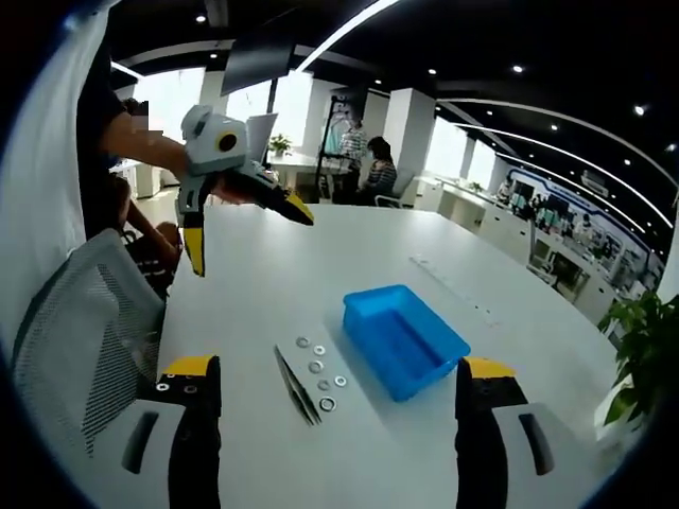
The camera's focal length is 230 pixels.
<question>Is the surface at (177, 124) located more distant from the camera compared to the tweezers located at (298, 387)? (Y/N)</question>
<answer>Y</answer>
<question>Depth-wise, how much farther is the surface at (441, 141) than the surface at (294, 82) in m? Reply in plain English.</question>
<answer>The surface at (441, 141) is 1.20 meters farther back.</answer>
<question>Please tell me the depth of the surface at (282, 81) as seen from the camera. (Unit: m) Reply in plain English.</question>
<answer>About 3.11 meters from the camera.</answer>
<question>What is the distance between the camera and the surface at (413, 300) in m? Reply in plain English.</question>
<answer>0.35 meters, roughly.</answer>
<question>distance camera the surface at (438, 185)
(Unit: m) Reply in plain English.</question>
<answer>Roughly 2.91 meters.</answer>
